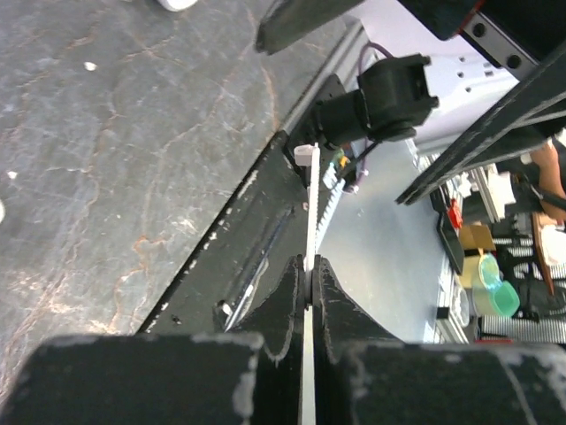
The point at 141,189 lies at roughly 300 mm from the camera.
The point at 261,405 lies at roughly 38 mm from the camera.
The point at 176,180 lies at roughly 326 mm from the camera.
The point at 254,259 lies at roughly 380 mm from the camera.
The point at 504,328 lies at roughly 3363 mm from the camera.
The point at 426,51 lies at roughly 692 mm from the camera.
